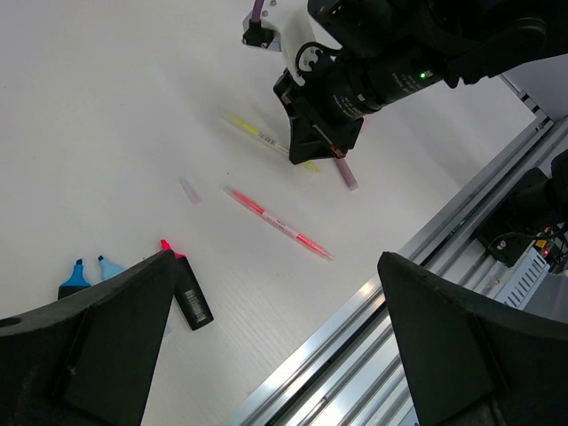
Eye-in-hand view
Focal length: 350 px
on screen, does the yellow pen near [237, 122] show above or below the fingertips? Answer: above
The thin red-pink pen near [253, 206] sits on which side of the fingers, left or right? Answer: left
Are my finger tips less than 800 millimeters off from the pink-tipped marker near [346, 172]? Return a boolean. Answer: true
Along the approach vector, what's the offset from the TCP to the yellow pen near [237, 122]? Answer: 30.3 centimeters
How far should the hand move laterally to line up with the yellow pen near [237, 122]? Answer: 6.2 centimeters to the left
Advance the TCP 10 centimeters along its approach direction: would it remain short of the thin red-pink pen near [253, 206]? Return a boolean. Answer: true
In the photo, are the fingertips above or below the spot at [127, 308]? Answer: above
